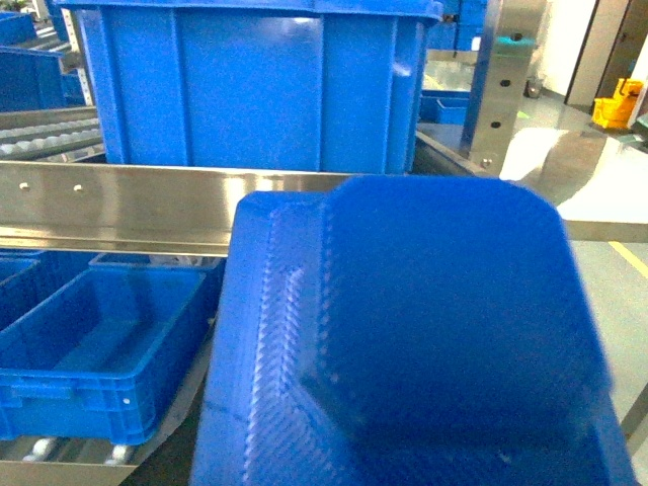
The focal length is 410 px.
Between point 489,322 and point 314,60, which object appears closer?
point 489,322

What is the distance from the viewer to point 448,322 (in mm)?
60

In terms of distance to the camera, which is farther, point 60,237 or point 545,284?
point 60,237

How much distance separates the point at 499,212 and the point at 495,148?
51.3cm

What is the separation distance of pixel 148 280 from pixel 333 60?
89.7 centimetres

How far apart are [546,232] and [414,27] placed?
0.358 meters

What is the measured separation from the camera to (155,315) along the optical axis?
1.119 metres

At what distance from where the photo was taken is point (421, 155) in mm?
585

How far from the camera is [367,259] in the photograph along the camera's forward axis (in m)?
0.065

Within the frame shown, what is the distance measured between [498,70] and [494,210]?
49.6 centimetres

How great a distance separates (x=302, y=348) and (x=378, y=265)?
0.057 feet

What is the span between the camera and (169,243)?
0.414 meters

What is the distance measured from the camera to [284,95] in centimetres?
39.2

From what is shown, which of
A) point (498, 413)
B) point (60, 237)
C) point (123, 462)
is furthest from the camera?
point (123, 462)

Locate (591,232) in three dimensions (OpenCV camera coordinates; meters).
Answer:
(0.432, -0.035, 0.680)

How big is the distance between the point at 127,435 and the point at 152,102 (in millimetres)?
636

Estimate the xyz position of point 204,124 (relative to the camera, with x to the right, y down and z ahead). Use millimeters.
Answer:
(-128, -129, 407)

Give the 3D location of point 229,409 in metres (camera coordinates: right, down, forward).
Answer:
(-0.016, 0.025, 0.064)

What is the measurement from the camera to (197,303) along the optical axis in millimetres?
1023

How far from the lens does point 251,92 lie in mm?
391

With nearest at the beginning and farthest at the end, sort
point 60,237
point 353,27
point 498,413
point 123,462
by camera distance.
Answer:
point 498,413, point 353,27, point 60,237, point 123,462

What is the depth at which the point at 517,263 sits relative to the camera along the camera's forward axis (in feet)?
0.215

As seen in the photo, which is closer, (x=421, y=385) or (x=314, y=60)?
(x=421, y=385)
